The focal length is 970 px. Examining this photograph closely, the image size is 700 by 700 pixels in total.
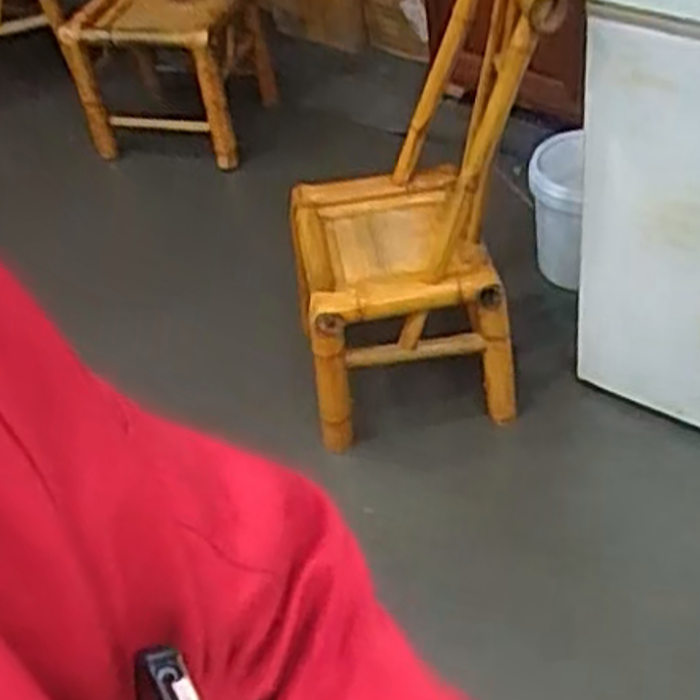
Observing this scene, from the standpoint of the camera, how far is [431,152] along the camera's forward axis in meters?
2.673

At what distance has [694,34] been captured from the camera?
142.3 centimetres

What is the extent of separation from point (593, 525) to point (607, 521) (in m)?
0.029

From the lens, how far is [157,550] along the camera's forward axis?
0.975ft

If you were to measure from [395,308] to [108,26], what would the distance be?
1308 millimetres

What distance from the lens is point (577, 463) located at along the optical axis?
188.4 cm

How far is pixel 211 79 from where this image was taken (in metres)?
2.681

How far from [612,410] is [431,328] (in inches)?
16.69

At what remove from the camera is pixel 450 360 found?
6.296 ft

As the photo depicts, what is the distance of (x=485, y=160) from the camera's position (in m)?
1.656

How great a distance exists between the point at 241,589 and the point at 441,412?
5.377ft

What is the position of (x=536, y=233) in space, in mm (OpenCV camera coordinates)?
(429, -256, 2243)

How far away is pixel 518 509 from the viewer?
6.112 ft

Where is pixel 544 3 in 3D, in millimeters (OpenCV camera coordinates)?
(272, -464, 1398)

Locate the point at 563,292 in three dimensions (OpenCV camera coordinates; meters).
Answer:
(0.498, -0.128, 2.257)

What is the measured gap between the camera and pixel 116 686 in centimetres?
29.1

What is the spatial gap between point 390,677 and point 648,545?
4.895ft
